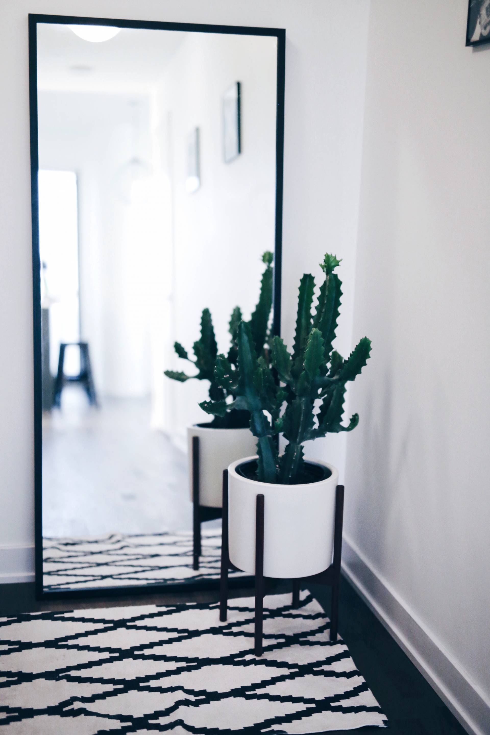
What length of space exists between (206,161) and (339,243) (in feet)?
1.74

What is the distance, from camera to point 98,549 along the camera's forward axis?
7.28 feet

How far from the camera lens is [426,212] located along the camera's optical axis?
64.2 inches

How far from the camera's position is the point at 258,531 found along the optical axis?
1.66 meters

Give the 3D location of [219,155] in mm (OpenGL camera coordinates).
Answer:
(-85, 713, -2117)

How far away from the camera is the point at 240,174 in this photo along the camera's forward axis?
6.91 feet

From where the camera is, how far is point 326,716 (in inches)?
57.9

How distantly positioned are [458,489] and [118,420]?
1277 mm

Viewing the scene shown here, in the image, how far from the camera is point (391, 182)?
6.06ft

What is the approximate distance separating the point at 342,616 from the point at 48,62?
189 cm

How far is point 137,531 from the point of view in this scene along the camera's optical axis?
2.26 metres

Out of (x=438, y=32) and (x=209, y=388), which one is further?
(x=209, y=388)

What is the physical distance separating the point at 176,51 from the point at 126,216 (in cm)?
55

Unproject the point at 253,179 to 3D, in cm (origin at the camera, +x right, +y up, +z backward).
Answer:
(3, 62, -209)

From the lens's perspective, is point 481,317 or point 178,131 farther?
point 178,131

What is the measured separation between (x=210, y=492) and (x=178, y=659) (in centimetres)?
58

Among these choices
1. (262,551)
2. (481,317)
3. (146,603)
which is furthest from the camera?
(146,603)

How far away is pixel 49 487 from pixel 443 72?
5.47 ft

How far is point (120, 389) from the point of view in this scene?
7.48 ft

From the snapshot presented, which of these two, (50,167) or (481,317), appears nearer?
(481,317)

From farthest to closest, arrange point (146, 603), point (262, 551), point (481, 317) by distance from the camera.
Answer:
point (146, 603)
point (262, 551)
point (481, 317)

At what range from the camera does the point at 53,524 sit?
7.02 feet

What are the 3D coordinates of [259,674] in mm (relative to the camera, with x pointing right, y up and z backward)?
(38, -786, -1610)
